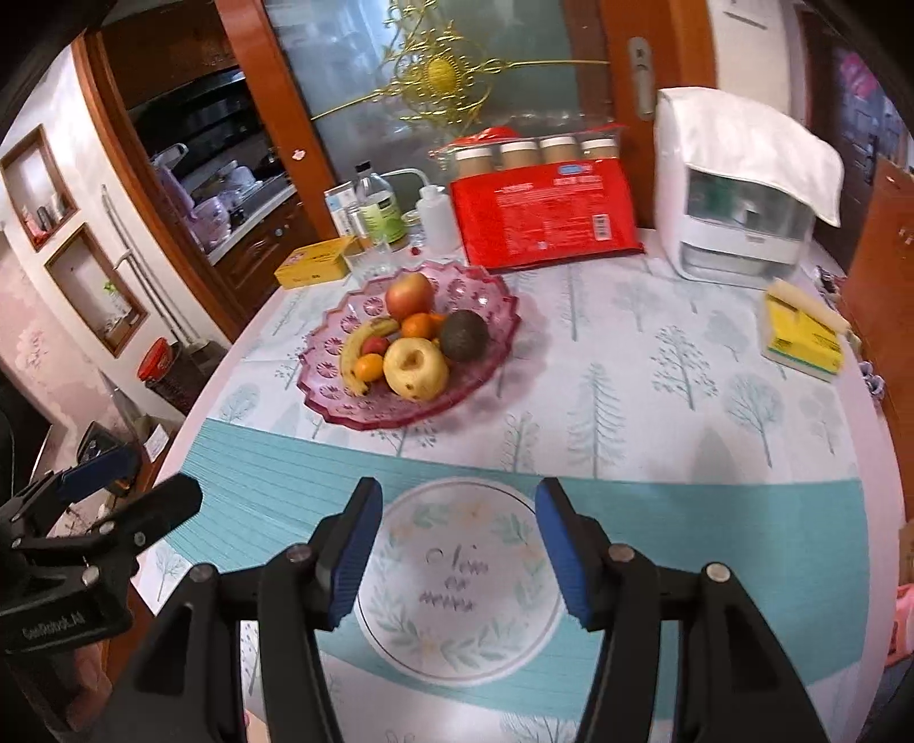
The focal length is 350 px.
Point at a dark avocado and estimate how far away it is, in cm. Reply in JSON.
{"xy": [462, 335], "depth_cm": 36.7}
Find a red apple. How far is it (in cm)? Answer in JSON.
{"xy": [409, 295], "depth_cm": 42.7}
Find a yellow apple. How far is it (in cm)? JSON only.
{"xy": [416, 367], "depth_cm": 36.6}
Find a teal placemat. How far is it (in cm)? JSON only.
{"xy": [713, 544], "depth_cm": 23.8}
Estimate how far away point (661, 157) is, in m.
0.365
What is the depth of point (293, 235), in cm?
154.8
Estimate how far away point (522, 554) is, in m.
0.286
